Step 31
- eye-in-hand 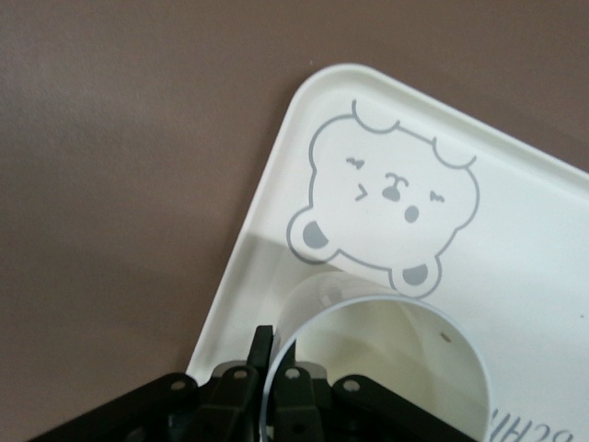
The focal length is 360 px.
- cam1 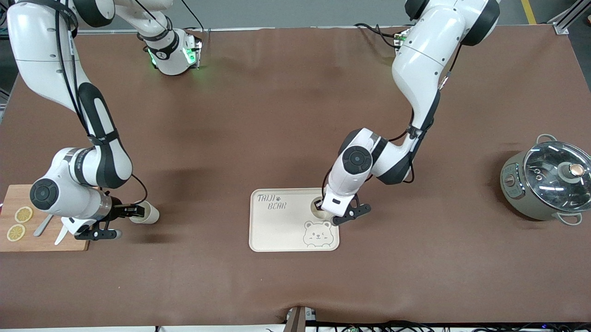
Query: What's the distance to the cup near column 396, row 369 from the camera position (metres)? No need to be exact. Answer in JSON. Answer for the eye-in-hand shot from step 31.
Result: {"result_m": 0.18}
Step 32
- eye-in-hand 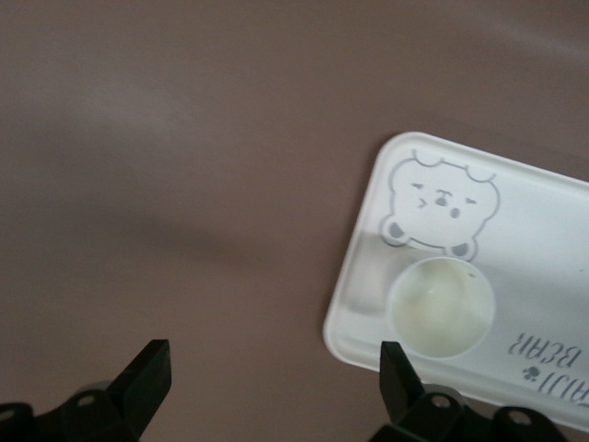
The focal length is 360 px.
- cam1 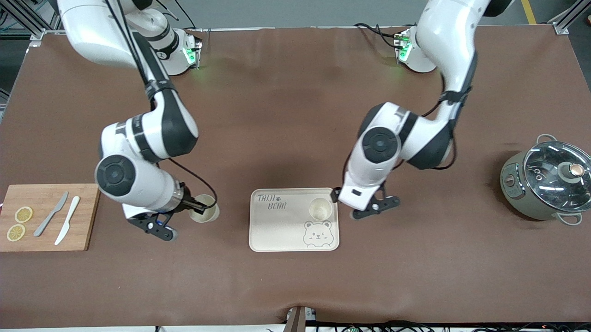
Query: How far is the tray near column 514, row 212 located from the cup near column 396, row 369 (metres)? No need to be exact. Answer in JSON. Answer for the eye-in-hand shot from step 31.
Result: {"result_m": 0.12}
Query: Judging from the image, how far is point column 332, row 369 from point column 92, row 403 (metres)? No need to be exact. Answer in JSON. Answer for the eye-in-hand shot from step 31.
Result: {"result_m": 0.13}
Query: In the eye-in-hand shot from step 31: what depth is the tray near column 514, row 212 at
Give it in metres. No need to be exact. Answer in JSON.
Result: {"result_m": 0.21}
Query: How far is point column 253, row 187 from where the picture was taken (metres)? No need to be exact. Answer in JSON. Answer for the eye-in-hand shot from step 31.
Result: {"result_m": 0.19}
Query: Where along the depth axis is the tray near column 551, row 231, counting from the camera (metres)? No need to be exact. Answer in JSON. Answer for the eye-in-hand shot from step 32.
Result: {"result_m": 0.33}
